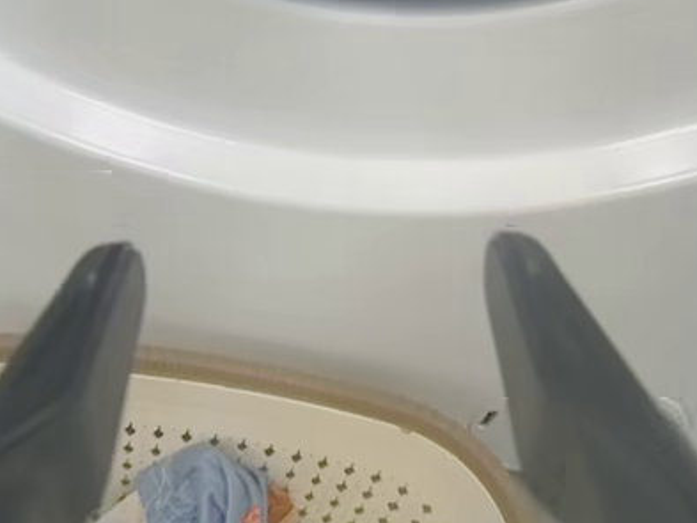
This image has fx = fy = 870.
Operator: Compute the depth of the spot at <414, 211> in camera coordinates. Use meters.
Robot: 0.309
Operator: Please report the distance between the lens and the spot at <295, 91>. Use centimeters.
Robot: 28.7
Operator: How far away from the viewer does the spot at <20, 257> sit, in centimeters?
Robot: 34.3
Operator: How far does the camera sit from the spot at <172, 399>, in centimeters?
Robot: 36.7
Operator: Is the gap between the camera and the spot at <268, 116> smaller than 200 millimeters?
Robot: No.
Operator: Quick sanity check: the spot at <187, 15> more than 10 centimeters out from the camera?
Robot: Yes.
